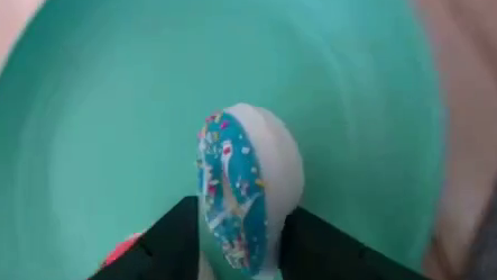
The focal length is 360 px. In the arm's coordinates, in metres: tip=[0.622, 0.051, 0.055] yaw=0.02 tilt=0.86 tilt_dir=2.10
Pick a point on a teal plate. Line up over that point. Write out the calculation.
Teal plate: at (81, 114)
Going straight down, the gripper lands at: (242, 214)
Error right in the picture ≈ -0.093 m
Error up in the picture ≈ 0.064 m
Picture right, in the arm's axes = (cos(yaw), sin(yaw)) = (cos(0.02), sin(0.02)) = (1.000, 0.020)
Picture up, in the arm's axes = (-sin(yaw), cos(yaw)) = (-0.020, 1.000)
Move = error right * picture right + error up * picture up = -0.093 * (1.000, 0.020) + 0.064 * (-0.020, 1.000) = (-0.094, 0.062) m
Goal = tip + move = (0.622, 0.051) + (-0.094, 0.062) = (0.528, 0.113) m
Distance to move = sqrt((-0.094)^2 + 0.062^2) = 0.113 m
Lined up already (within 0.02 m)? 0.113 >= 0.02, so no
